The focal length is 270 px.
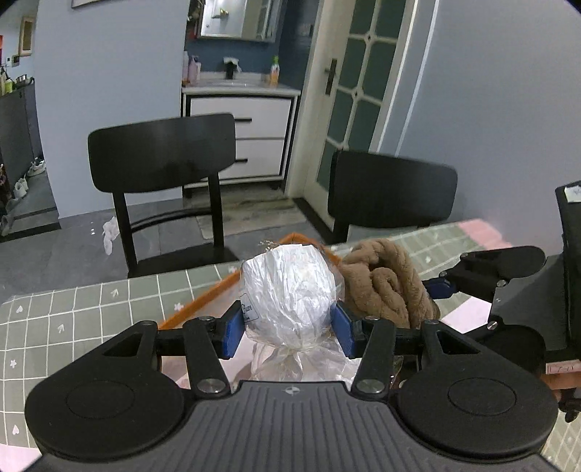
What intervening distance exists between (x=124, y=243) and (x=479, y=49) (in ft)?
4.282

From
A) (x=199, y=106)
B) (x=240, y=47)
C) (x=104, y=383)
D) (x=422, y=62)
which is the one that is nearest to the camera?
(x=104, y=383)

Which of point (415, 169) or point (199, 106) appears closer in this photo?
point (415, 169)

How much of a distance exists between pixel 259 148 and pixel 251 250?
734 millimetres

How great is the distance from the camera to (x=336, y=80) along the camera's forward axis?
1.462 metres

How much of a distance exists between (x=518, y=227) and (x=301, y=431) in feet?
3.022

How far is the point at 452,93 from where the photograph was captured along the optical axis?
2.433 feet

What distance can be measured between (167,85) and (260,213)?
3.364 feet

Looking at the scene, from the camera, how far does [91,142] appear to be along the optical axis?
49.4 cm

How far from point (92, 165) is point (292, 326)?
0.675m

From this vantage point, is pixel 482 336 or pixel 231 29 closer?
pixel 482 336

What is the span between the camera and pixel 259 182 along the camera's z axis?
82.95 inches

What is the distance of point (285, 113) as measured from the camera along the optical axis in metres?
1.684

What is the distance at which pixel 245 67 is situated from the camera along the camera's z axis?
174.1 centimetres

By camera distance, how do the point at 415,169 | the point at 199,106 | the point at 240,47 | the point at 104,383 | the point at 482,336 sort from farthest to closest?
the point at 240,47 > the point at 199,106 > the point at 415,169 > the point at 482,336 > the point at 104,383

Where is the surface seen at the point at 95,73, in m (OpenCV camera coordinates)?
(-1.035, -0.886, 0.929)

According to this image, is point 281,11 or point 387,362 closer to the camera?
point 387,362

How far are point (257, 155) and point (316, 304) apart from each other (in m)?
1.809

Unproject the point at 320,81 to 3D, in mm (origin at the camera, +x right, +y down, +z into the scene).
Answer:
(179, -1026, 1514)

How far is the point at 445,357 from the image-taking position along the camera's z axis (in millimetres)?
65

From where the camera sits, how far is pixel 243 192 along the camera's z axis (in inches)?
77.50

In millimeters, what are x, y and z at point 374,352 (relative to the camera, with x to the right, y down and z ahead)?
(25, 33, 75)

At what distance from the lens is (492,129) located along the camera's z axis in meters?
0.646
